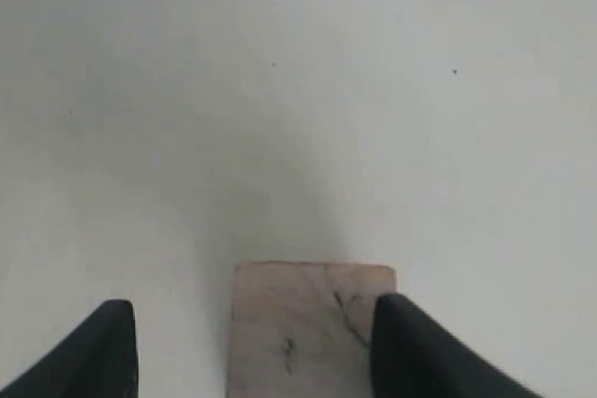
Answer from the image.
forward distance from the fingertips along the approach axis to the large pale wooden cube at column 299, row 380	0.5 centimeters
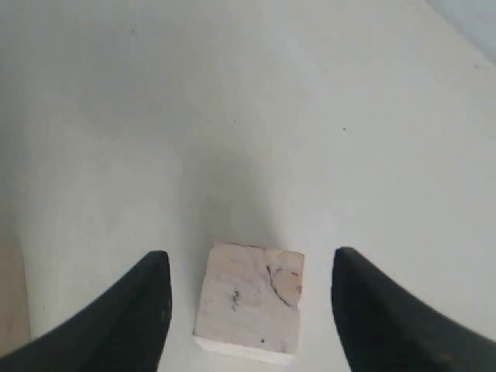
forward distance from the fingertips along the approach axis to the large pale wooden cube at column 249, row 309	2.3 centimeters
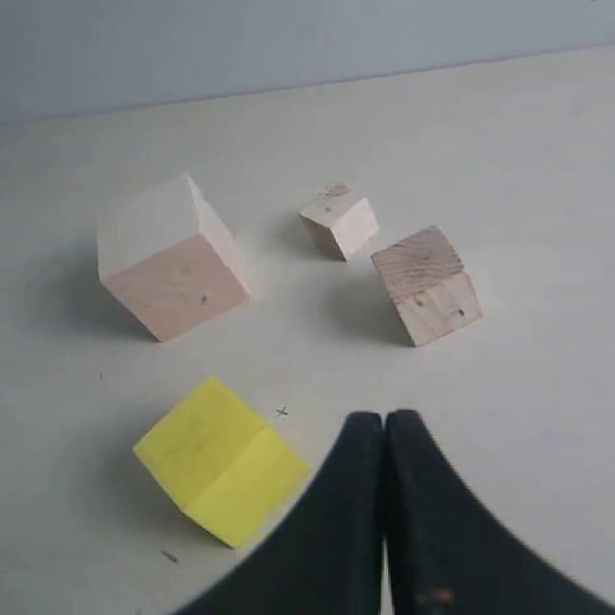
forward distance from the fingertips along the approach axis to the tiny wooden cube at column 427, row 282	25.8 centimeters
